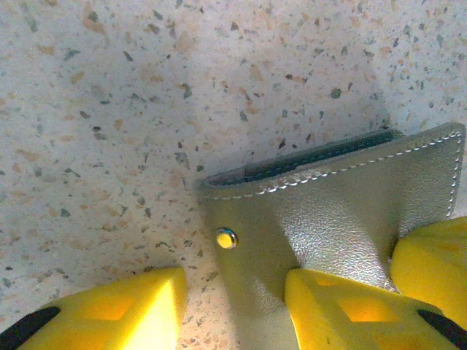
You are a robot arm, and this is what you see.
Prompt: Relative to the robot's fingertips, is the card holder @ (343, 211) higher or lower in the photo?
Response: Higher.

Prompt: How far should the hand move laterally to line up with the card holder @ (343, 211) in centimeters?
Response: Right: 3.1 centimetres.

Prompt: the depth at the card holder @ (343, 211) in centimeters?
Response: 8.2 centimetres.

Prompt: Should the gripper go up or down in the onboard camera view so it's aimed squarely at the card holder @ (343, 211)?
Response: Up.

